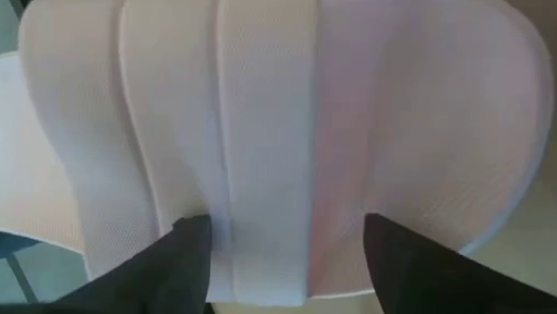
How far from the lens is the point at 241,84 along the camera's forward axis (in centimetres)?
8.5

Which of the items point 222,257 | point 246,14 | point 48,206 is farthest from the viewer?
point 48,206

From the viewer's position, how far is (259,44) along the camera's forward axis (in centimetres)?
8.2

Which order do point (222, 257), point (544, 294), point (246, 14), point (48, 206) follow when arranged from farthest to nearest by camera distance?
point (48, 206), point (222, 257), point (246, 14), point (544, 294)

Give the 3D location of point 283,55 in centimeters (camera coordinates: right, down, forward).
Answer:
(0.1, -2.4, 8.2)

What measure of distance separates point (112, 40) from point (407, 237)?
0.280 feet

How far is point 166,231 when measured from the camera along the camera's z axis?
4.13 inches

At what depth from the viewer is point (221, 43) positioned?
8.2 centimetres

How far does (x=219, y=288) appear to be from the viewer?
111 millimetres

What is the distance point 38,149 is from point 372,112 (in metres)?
0.131

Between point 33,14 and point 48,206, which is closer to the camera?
point 33,14

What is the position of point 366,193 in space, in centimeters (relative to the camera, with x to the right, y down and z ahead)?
(2.6, 1.1, 10.4)

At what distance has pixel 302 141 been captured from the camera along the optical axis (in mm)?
90

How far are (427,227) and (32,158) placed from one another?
15.2 centimetres

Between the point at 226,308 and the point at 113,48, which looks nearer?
the point at 113,48

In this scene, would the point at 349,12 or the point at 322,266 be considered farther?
the point at 322,266

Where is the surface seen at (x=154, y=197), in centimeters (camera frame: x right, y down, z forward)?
(-3.7, 1.2, 10.1)

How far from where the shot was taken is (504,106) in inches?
3.56

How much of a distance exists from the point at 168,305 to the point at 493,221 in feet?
0.273

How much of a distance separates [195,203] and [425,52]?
0.242ft

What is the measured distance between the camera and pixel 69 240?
0.133 m

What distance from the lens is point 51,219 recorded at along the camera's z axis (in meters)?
0.139

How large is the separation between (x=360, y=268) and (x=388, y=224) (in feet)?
0.078
